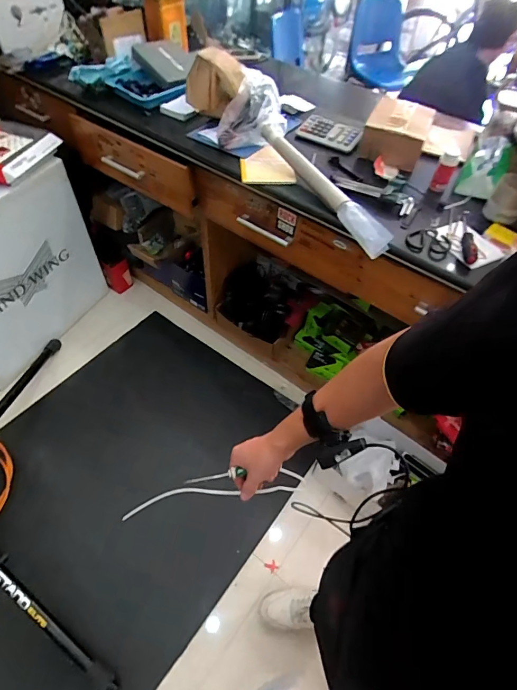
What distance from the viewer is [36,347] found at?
1676 mm

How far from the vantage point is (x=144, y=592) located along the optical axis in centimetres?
127.5

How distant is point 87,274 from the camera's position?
1789 millimetres

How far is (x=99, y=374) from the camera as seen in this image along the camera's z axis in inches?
65.79

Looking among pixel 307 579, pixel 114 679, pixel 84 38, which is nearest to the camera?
pixel 114 679

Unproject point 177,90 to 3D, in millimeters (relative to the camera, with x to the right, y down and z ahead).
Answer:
(-256, -802, 1229)

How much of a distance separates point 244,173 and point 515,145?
0.774 meters

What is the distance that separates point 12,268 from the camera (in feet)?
4.691

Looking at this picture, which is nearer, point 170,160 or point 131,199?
point 170,160

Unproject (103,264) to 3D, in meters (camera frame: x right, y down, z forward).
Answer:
(-0.734, -0.380, 1.847)

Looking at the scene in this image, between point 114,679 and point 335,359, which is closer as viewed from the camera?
point 114,679

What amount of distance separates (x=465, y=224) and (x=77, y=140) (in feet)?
4.329

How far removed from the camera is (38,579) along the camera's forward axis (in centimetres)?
119.8

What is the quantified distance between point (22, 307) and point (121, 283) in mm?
486

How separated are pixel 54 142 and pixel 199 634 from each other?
66.14 inches

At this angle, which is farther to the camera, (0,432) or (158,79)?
(0,432)

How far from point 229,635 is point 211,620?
71 mm

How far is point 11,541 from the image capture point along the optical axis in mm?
1256

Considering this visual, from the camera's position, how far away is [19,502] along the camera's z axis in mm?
1349

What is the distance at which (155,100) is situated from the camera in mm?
1249

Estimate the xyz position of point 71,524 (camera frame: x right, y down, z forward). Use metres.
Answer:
(-0.664, 0.636, 1.380)

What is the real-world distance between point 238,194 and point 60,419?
1128 millimetres

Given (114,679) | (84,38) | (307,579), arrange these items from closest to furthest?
(114,679) < (307,579) < (84,38)
